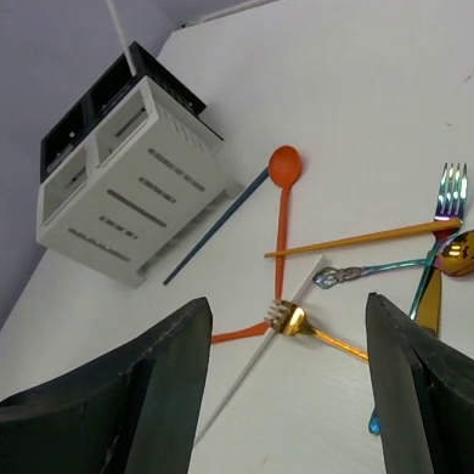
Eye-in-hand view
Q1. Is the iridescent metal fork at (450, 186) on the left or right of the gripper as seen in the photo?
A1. Right

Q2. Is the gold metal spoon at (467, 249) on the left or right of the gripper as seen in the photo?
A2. Right

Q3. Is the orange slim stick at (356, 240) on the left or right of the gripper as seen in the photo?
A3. Right

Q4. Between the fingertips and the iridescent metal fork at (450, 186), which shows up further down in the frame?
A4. The fingertips

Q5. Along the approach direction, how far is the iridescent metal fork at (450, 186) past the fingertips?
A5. 20 cm

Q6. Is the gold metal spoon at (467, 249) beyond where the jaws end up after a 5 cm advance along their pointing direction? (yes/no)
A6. Yes

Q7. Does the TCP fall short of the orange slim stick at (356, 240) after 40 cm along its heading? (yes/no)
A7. No

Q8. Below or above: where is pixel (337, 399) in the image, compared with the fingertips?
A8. Below

